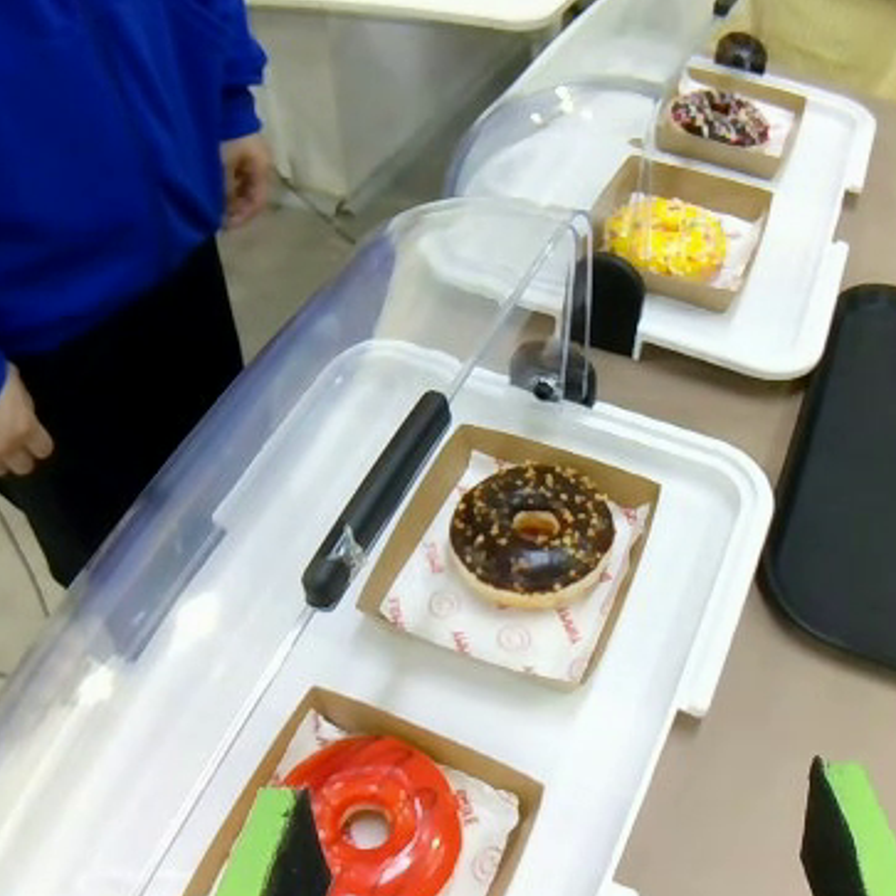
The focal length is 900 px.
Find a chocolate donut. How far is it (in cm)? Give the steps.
Position in the image: (534, 526)
Endpoints: (450, 535), (613, 535)
Size in the image = 613 - 450 = 163 px
Physical size ≈ 9.2 cm
Distance = focal length * physical size / size in the image = 900 * 9.2 / 163 = 50.8 cm
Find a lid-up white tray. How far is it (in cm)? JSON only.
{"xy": [588, 741], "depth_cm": 45.6}
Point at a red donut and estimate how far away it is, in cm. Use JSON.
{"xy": [364, 773], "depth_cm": 41.1}
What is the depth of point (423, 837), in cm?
39.5
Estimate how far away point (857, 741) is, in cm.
45.8
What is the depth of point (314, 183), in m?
1.916
